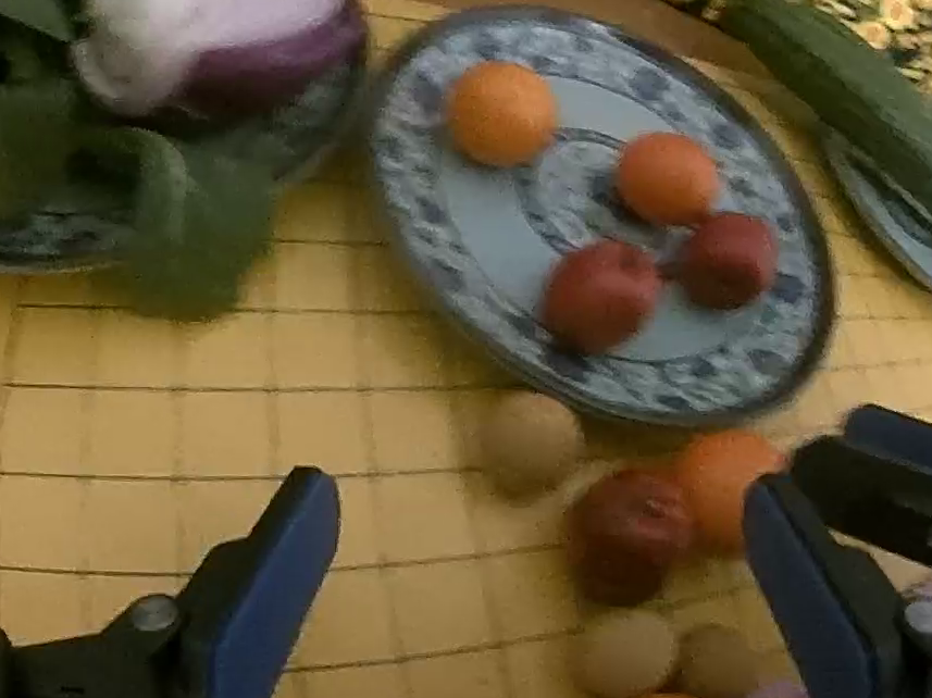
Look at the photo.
Q1. How much jaw opening does the orange located at (501,112) require? (Unit: centimetres)
A1. 3.4 cm

Q2. The wrinkled red fruit located at (629,530) or the fruit plate located at (484,235), which one's closer?
A2. the wrinkled red fruit

